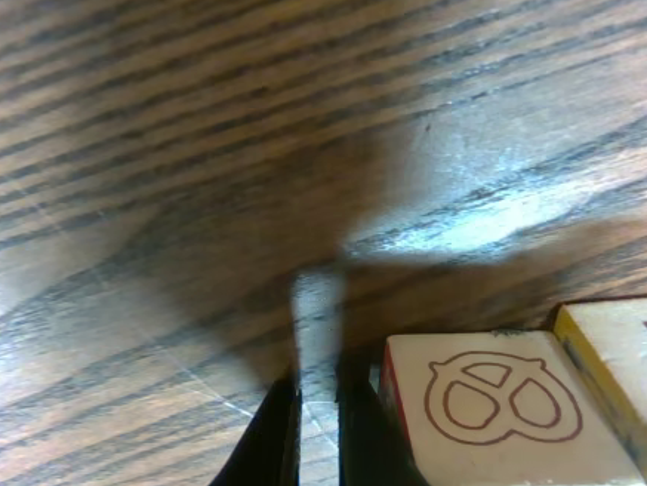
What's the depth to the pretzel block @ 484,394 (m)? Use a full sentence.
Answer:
The pretzel block @ 484,394 sits 0.075 m from the camera.
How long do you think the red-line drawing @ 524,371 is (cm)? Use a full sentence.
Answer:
The longest measurement of the red-line drawing @ 524,371 is around 2.3 cm.
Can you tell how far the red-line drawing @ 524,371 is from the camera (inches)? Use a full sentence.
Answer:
From the lens, the red-line drawing @ 524,371 is about 3.1 in away.
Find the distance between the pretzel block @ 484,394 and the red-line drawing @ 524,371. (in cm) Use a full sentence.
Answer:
The real-world distance between the pretzel block @ 484,394 and the red-line drawing @ 524,371 is approximately 0.9 cm.
